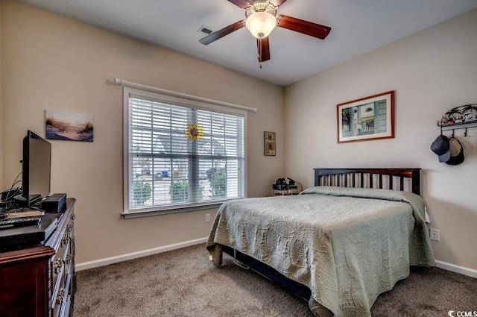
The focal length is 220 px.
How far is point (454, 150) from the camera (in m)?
2.365
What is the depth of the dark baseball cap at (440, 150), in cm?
238.5
